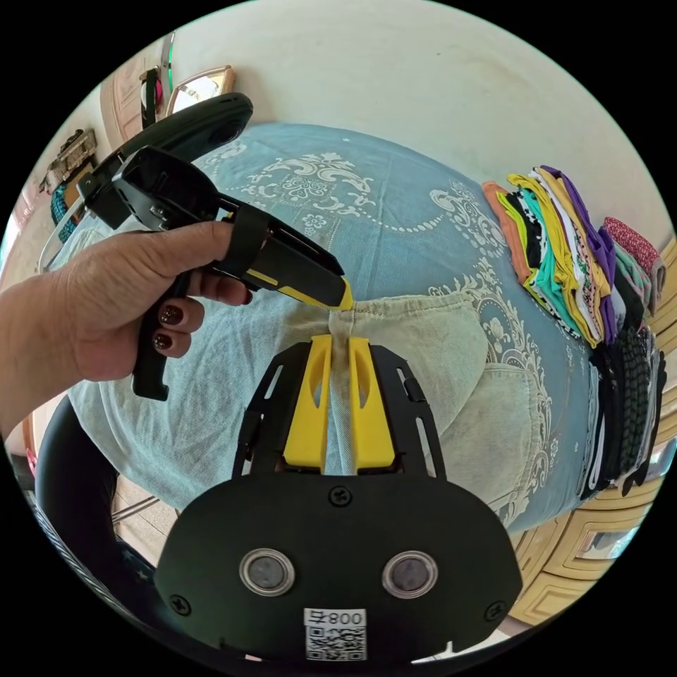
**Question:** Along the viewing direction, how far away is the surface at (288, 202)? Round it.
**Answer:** 13 in

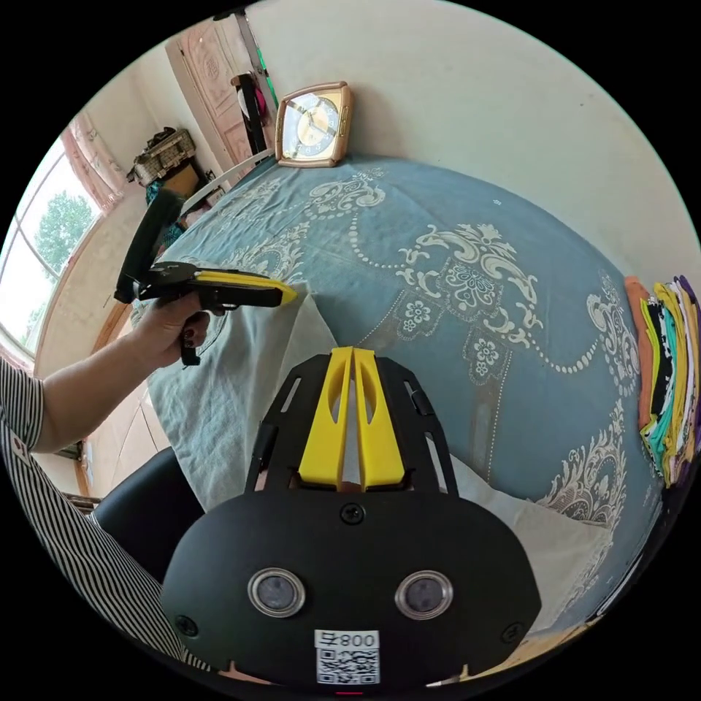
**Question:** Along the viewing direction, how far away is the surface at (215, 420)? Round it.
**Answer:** 11 in

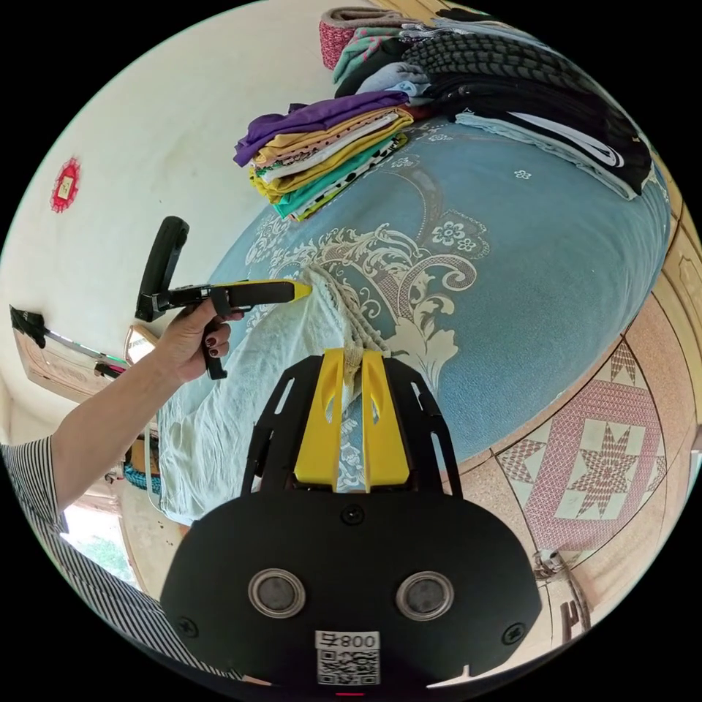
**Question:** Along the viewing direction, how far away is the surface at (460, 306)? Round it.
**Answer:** 8 in

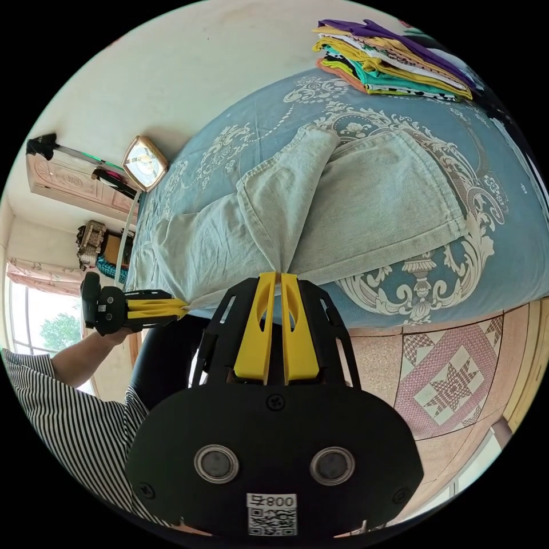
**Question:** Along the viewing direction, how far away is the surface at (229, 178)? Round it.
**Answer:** 16 in

